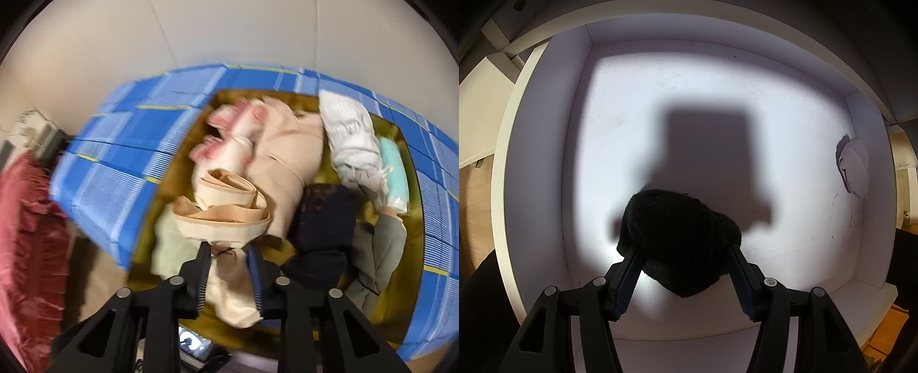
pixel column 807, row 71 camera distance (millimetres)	140
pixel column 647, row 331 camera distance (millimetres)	128
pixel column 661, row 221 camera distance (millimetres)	105
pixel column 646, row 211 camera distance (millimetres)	106
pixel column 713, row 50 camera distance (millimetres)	130
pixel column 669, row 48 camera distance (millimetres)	126
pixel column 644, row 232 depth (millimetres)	102
